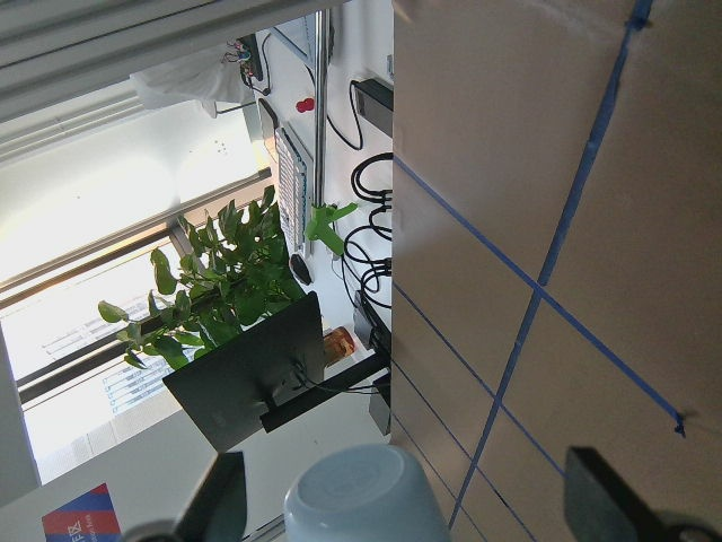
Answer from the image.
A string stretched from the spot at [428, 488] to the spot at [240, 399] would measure 98 cm.
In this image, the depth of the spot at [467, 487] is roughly 95 cm.
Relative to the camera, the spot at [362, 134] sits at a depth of 83 cm.
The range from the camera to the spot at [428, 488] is 19 cm.
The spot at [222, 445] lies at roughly 123 cm from the camera.
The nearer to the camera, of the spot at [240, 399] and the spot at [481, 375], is the spot at [481, 375].
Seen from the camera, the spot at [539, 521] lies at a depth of 75 cm.
